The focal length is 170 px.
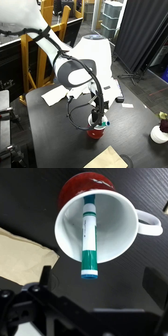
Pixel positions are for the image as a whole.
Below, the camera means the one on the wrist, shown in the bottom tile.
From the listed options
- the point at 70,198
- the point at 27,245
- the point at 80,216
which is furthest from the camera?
the point at 27,245

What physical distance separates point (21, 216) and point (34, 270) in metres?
0.113

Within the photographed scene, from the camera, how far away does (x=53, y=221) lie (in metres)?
0.284

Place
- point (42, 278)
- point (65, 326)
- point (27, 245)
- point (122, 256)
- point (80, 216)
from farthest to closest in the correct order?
point (122, 256) > point (27, 245) > point (80, 216) > point (42, 278) > point (65, 326)

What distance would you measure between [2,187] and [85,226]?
14.1 cm

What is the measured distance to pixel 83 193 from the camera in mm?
168

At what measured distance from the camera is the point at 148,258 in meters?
0.353

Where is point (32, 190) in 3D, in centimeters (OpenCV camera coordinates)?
(-7.7, -9.2, 25.0)

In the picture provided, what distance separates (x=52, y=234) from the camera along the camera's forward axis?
11.72 inches

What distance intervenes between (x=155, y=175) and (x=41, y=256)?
0.225m

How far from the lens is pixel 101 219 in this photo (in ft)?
0.902

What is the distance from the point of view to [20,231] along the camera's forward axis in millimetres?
287

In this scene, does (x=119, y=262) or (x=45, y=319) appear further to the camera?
(x=119, y=262)

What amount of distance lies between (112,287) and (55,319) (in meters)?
0.312

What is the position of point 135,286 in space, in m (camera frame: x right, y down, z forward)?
(0.114, 0.077, 0.396)

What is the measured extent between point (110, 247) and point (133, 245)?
11.2 centimetres

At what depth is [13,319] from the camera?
0.105m

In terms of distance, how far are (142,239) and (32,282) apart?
0.757 ft

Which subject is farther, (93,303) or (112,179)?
(93,303)

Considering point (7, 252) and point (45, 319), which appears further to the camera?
point (7, 252)

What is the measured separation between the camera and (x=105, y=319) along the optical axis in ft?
0.288

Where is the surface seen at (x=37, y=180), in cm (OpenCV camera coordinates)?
(-6.7, -10.4, 24.3)

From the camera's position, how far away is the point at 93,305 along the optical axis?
42.2cm
